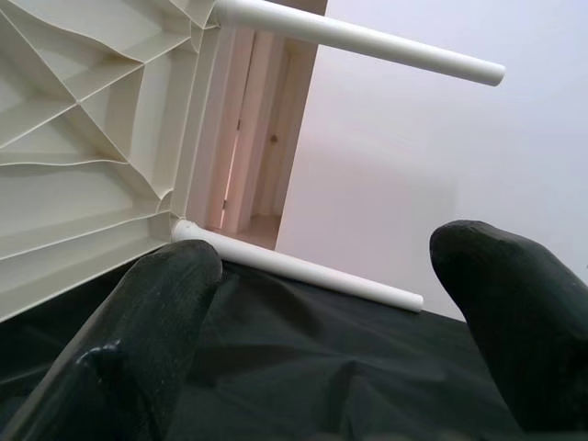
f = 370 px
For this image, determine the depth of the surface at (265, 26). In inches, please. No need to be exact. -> approx. 16 inches
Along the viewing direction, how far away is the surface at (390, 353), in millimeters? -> approx. 425 millimeters
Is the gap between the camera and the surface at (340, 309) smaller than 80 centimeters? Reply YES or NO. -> YES
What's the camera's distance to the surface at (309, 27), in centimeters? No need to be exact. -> approx. 42 centimeters
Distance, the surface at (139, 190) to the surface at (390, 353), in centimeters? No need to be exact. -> approx. 34 centimeters
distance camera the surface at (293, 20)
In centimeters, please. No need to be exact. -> approx. 41 centimeters
